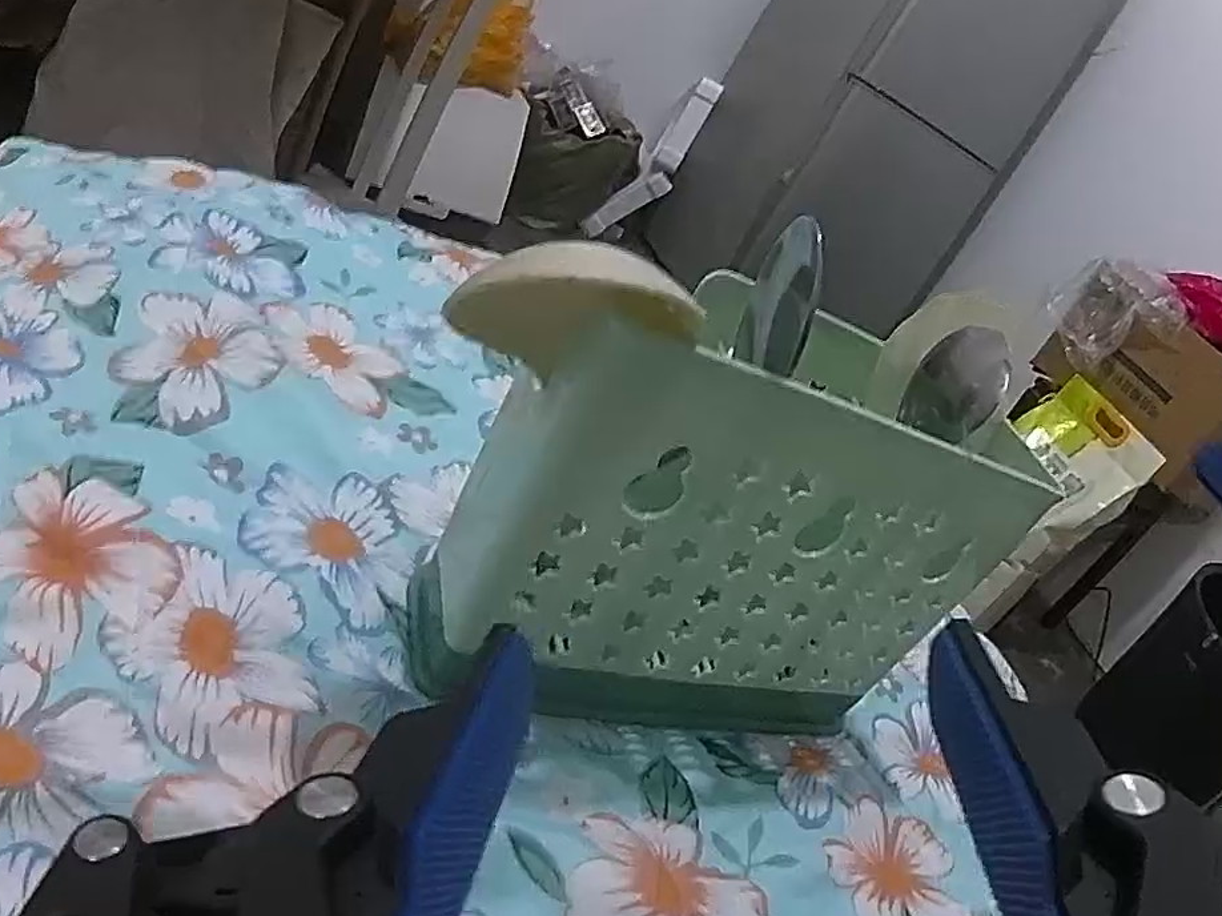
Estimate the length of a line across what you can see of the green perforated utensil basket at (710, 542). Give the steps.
Physical size: about 15.5 cm
Edges: (640, 721), (846, 325)
Apparent size = sqrt((846 - 640)^2 + (721 - 325)^2) = 446 px
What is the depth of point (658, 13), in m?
2.087
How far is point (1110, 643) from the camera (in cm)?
172.3
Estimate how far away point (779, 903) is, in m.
0.228
